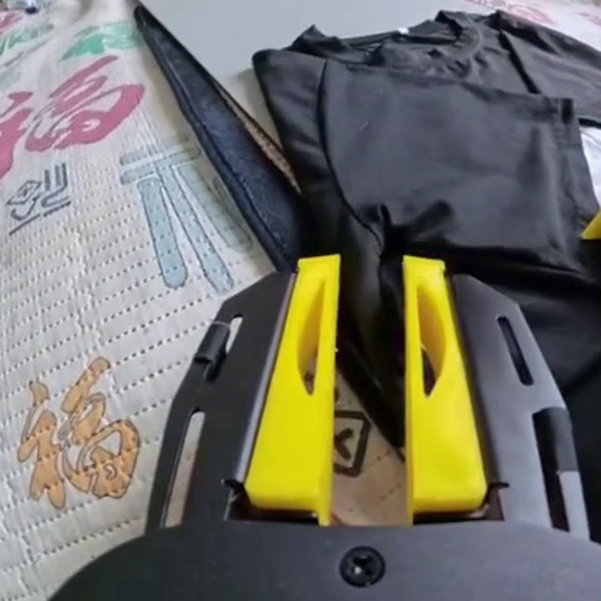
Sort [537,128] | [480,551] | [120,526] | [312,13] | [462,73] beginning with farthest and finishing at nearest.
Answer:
[312,13] > [462,73] > [537,128] > [120,526] > [480,551]

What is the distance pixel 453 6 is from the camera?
57.4cm

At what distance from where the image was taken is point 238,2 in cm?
61.2

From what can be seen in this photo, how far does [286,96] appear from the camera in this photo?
34.0cm

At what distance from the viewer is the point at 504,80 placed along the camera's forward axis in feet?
1.285

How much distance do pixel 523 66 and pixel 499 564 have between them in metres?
0.559

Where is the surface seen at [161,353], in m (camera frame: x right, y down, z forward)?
(-0.085, 0.033, 0.242)

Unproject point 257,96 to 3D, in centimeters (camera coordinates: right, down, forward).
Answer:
(-5.1, -20.8, 38.1)

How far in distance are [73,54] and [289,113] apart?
20.95 inches

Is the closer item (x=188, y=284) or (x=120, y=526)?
(x=120, y=526)

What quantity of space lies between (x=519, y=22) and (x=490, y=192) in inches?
17.62

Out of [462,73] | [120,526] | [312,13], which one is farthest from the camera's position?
[312,13]

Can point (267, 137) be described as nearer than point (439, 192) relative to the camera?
No

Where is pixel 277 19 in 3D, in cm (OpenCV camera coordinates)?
(-5.2, -43.3, 53.0)

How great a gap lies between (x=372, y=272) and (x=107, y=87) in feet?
1.584

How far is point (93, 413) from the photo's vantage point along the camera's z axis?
221 mm

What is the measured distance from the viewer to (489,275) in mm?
229

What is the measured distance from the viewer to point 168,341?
0.246 m

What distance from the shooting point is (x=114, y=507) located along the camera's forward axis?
0.636ft

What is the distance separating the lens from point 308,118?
318mm

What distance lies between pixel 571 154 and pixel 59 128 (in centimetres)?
57.1

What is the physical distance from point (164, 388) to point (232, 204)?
158 millimetres

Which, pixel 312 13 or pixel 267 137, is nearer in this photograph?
pixel 267 137
